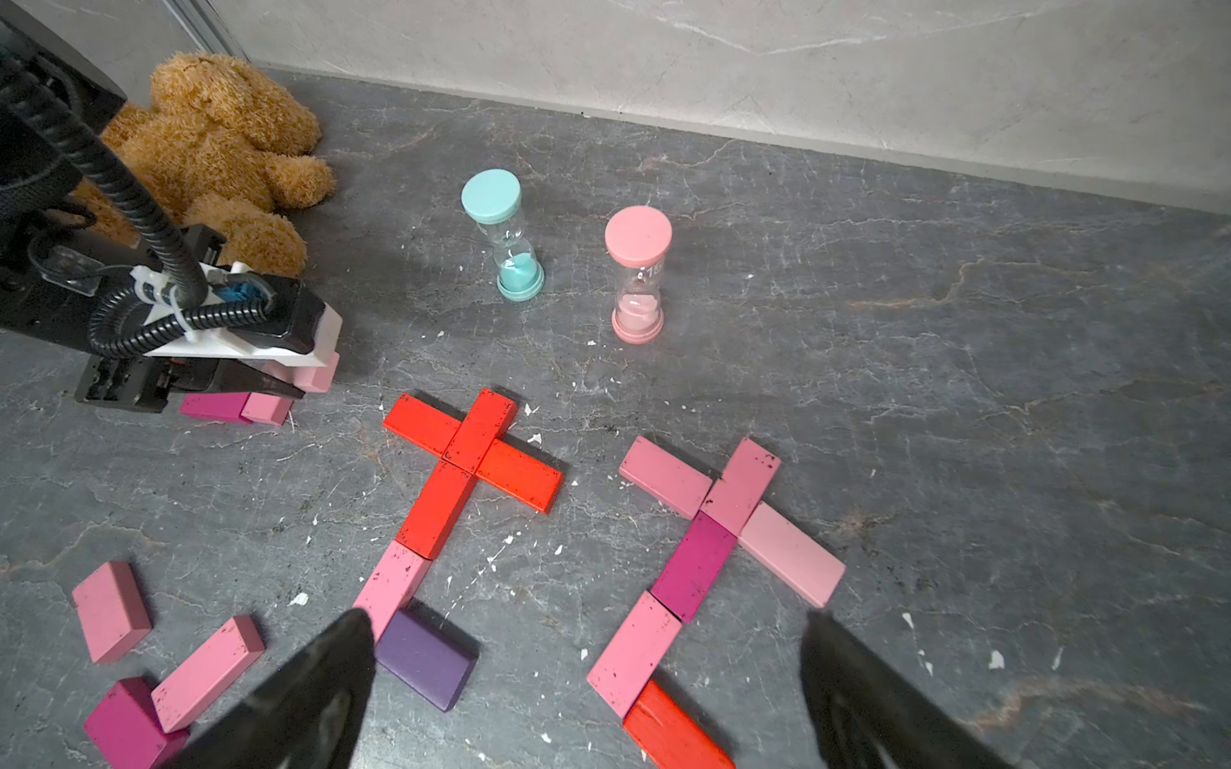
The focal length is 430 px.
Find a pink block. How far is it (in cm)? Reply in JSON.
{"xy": [190, 690], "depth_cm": 28.0}
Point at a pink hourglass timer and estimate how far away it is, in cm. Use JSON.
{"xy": [638, 228], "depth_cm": 28.4}
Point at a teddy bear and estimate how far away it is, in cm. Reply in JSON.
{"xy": [215, 148], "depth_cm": 42.8}
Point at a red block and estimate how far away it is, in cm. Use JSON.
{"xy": [451, 484], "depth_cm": 31.4}
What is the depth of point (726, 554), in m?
0.28
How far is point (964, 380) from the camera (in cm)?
32.0
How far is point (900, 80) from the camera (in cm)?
39.2
